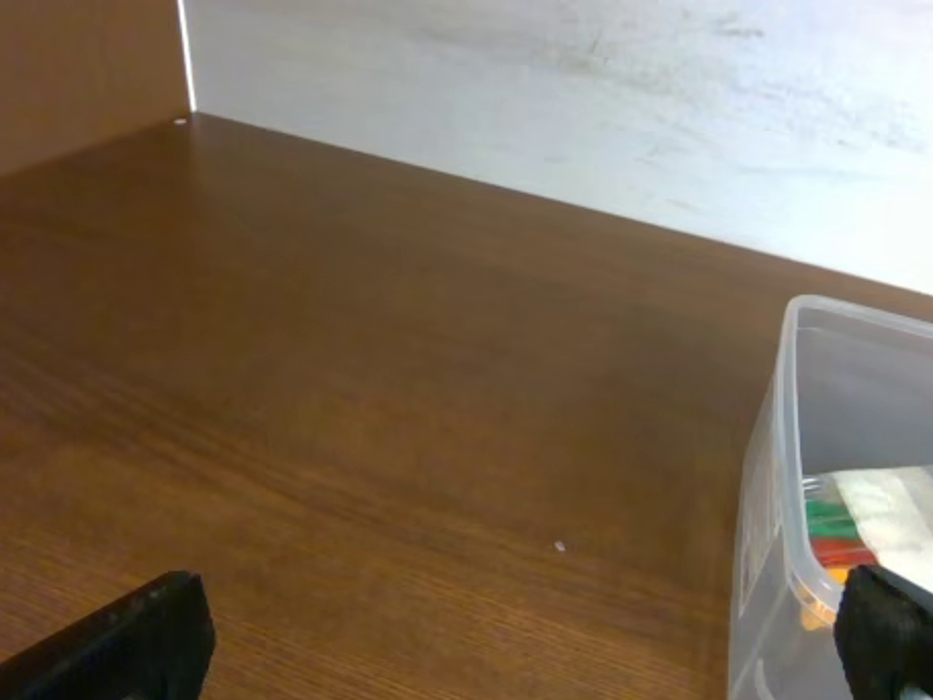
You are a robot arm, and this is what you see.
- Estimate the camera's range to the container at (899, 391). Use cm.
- 32.3 centimetres
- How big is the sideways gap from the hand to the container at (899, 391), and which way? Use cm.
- 18.0 centimetres right
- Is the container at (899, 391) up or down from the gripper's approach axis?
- down
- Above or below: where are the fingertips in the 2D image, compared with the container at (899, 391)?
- below
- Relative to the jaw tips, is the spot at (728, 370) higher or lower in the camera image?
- higher
